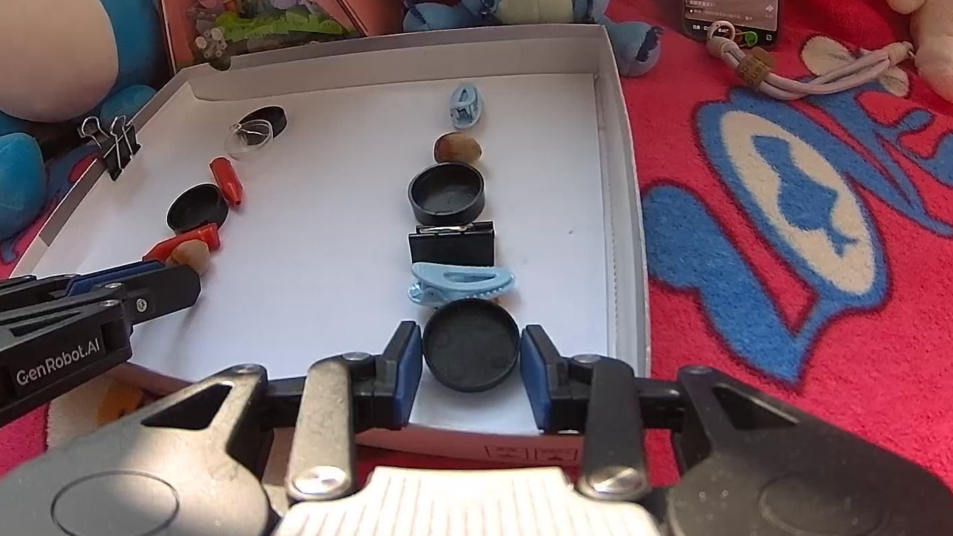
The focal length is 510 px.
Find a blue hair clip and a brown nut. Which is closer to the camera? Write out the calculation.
Blue hair clip: at (440, 284), depth ~ 17.8 cm
Brown nut: at (455, 146), depth ~ 23.3 cm
Comparison: 17.8 < 23.3
Closer to the camera: blue hair clip
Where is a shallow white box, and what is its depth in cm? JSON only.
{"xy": [307, 278], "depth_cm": 20.9}
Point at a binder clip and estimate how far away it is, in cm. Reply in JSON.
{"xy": [115, 143], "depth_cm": 25.9}
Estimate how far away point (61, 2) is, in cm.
24.9
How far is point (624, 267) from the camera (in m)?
0.172
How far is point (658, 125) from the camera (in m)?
0.249
